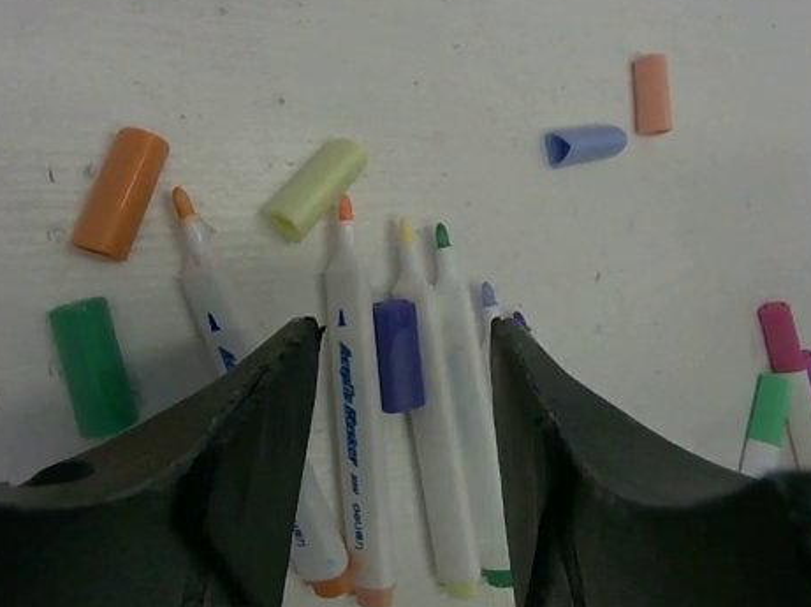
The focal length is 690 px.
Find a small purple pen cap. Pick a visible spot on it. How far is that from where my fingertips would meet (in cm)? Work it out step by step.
Where the fingertips would meet: pixel (412, 331), depth ≈ 14.8 cm
Small purple pen cap: pixel (394, 317), depth ≈ 19.2 cm
Ahead = object depth − fingertip depth = 19.2 − 14.8 = 4.4 cm
Right of the fingertips ≈ -0.7 cm
Down from the fingertips ≈ 0.3 cm
Straight-line distance = √(ahead² + right² + down²) = √(4.4² + (-0.7)² + 0.3²) = 4.5 cm
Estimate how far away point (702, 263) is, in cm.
28.5
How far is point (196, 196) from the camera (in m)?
0.175
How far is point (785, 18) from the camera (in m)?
0.339
